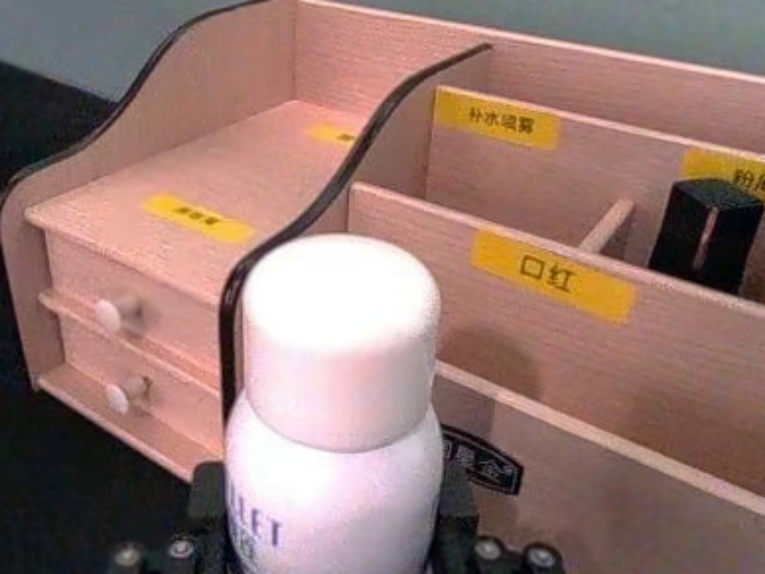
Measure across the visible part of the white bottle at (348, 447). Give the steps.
Real size ~ 3.8 cm
Edges: (227, 447), (440, 447)
Size in the image = 440 - 227 = 213 px
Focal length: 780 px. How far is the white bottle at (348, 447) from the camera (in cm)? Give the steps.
Distance = focal length * real size / size in the image = 780 * 3.8 / 213 = 13.9 cm
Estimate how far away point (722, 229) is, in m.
0.222
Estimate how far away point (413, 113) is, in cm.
29.4
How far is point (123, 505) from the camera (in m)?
0.279
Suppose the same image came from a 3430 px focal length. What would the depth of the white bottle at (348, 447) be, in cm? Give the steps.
Distance = focal length * real size / size in the image = 3430 * 3.8 / 213 = 61.2 cm
